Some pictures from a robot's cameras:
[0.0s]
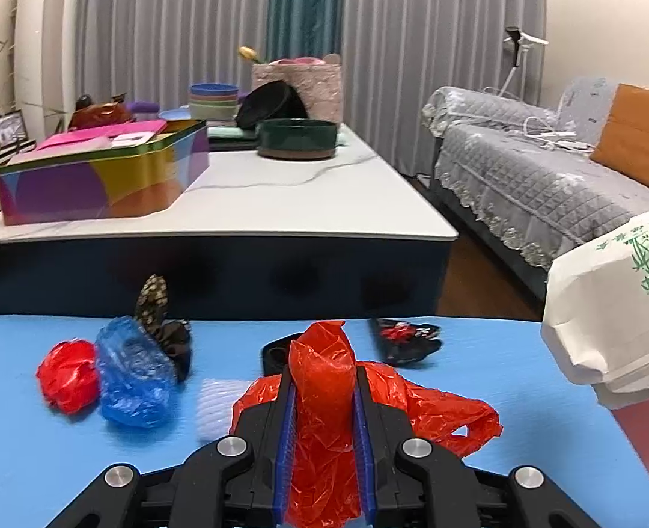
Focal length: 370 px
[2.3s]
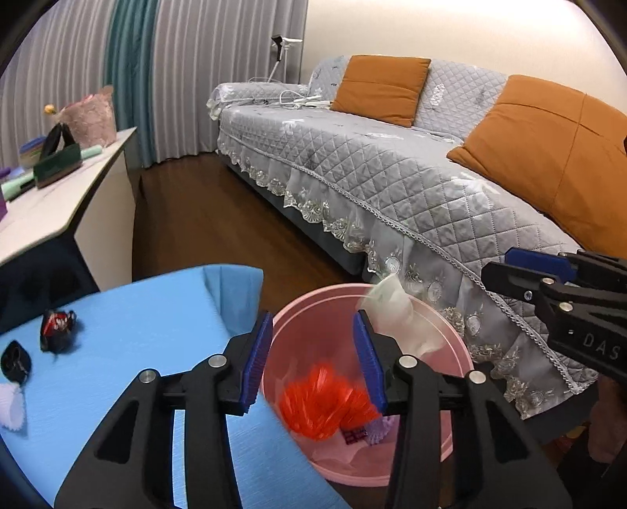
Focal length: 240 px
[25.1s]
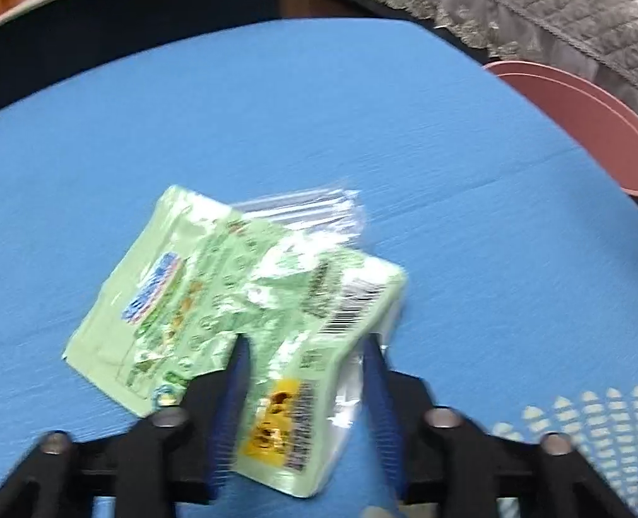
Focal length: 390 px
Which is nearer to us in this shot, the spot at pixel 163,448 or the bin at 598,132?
The spot at pixel 163,448.

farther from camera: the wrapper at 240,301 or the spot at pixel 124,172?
The spot at pixel 124,172.

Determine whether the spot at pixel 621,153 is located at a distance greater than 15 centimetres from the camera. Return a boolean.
True

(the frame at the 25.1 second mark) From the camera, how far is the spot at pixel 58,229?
18.5 centimetres.

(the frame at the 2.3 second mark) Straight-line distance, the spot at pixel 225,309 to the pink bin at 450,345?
29.0 centimetres.

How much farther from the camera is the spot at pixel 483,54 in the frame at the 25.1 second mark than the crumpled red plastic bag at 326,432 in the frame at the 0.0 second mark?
61.0 centimetres.

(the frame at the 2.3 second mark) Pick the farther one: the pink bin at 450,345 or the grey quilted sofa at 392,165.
The grey quilted sofa.

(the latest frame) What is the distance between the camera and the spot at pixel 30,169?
22.1 centimetres.

